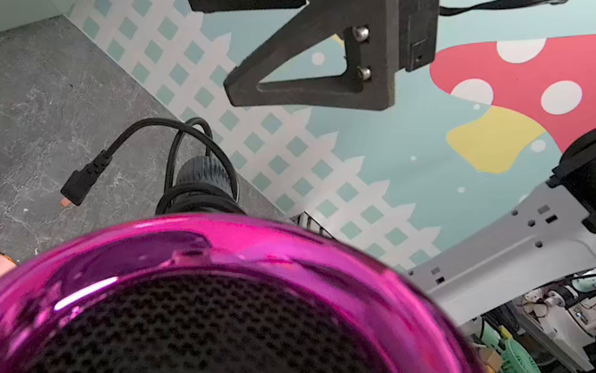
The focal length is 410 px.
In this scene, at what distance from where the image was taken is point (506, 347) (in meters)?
1.021

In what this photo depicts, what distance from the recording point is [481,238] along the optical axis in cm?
44.4

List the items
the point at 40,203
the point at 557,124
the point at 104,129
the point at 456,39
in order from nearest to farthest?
the point at 40,203 → the point at 104,129 → the point at 456,39 → the point at 557,124

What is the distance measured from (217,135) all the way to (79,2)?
1.126 feet

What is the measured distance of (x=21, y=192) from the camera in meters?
0.385

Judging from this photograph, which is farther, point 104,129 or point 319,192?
point 319,192

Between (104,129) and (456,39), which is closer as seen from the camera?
(104,129)

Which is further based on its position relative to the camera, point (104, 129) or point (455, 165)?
point (455, 165)

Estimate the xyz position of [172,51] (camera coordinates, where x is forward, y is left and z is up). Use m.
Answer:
(0.693, 0.224, 0.226)

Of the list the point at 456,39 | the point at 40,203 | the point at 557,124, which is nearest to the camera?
the point at 40,203

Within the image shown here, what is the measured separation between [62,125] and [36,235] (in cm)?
17.0

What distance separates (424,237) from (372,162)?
16.5 centimetres

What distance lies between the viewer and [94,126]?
0.526 meters

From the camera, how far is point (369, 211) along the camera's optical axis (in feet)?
2.656

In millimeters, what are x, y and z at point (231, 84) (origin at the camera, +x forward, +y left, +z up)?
(188, 31, 44)

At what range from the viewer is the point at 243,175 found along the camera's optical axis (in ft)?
2.608

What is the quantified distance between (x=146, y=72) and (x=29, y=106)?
28.3cm

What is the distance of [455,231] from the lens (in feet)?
2.665

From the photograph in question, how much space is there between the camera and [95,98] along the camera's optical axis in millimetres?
562

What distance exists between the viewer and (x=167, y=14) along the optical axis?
2.176 feet

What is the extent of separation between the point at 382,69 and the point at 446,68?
20.77 inches

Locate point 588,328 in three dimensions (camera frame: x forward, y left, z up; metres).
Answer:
(1.347, -0.736, -0.343)

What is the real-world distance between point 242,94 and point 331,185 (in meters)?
0.604
